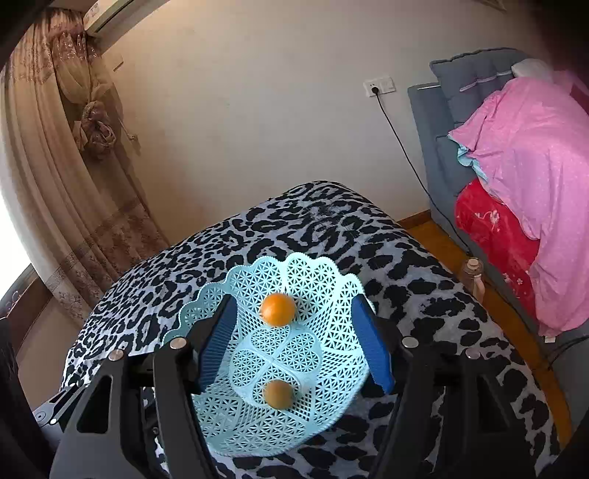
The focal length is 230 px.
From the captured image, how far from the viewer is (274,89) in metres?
0.957

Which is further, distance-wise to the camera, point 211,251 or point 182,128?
point 182,128

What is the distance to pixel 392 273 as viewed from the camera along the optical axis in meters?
0.242

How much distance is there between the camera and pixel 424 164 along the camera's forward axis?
3.791 feet

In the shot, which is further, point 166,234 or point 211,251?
point 166,234

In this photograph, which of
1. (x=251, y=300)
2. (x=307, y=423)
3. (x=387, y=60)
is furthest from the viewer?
(x=387, y=60)

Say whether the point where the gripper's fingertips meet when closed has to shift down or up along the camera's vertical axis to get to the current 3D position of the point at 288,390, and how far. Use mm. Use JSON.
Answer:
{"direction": "down", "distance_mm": 88}

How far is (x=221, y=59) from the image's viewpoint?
84.6cm

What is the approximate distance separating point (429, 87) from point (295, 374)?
4.402 feet

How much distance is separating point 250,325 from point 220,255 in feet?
0.673

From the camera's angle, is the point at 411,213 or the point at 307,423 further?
the point at 411,213

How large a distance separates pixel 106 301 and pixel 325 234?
61.2 centimetres

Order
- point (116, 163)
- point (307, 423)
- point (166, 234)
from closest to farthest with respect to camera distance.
point (307, 423)
point (116, 163)
point (166, 234)

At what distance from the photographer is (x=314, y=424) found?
0.399 feet

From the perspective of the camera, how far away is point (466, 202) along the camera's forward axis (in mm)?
852

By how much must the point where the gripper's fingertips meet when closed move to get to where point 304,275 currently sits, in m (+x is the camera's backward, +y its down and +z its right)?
(-0.124, 0.001, 0.013)

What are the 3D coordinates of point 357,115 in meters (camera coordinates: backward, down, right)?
(-1.030, -0.669, 0.348)

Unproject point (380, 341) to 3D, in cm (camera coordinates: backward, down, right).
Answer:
(-8.0, 4.0, 3.6)

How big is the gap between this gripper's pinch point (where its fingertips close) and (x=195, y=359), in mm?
70

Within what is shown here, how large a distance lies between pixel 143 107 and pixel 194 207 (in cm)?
71.2

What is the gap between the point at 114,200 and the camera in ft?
3.394

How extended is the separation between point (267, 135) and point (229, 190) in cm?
37.5

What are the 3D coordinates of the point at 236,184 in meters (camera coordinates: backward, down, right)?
(-1.202, -0.319, -0.306)

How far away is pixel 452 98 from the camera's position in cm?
76.5

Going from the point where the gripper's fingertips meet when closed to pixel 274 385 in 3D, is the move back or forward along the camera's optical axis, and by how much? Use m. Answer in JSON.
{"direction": "forward", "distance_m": 0.032}

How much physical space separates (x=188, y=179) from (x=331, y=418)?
4.314 feet

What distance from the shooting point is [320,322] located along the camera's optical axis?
8.91 inches
